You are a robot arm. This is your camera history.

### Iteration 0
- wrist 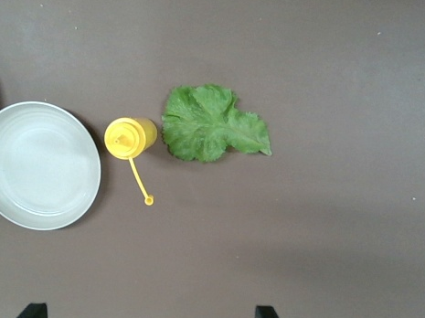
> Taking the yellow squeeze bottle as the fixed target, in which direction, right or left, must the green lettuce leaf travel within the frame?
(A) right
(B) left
(B) left

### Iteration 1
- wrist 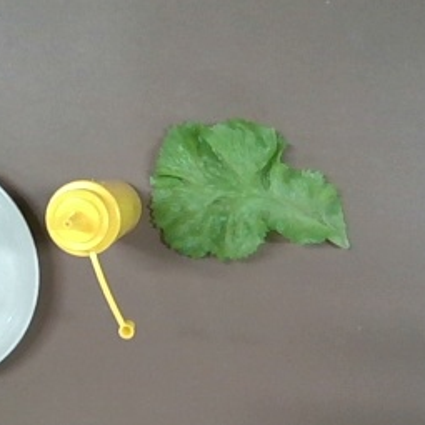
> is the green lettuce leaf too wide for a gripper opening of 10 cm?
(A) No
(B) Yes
(B) Yes
